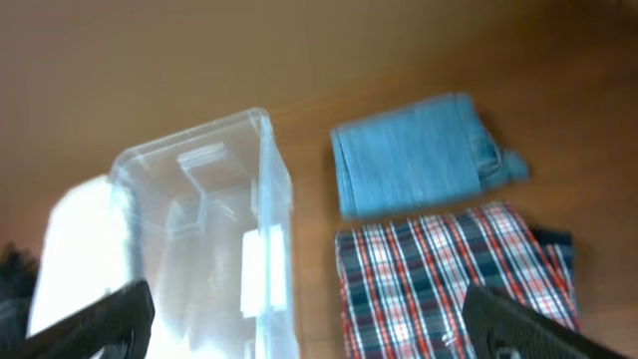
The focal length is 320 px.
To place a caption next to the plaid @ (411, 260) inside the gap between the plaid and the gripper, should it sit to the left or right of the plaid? Left.
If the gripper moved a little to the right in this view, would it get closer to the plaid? Yes.
